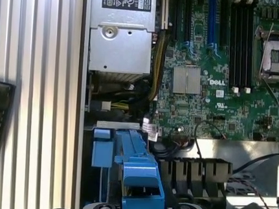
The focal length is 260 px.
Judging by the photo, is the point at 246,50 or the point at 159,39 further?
the point at 246,50

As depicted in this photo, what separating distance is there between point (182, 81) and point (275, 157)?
165 millimetres

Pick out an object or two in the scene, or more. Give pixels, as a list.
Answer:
- blue carrier [139, 175]

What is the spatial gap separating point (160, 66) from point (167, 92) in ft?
0.290

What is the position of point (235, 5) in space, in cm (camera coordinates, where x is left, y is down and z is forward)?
(-15.8, -16.3, 42.1)

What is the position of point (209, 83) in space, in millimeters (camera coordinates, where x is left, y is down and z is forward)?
(-112, -35, 419)

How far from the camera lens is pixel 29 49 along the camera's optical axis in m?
0.394

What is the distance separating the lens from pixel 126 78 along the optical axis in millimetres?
305

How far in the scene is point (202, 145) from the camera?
43.3 centimetres

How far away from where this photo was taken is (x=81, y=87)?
24.2cm

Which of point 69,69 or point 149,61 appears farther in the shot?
point 69,69

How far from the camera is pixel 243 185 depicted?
0.386 metres

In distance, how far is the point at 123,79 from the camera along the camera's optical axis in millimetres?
325

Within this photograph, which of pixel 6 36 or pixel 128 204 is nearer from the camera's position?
pixel 128 204

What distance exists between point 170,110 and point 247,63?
15.0 cm

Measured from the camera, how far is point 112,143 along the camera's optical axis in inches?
10.31

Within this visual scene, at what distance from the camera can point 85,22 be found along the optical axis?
24.1cm

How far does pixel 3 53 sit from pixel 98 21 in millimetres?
226
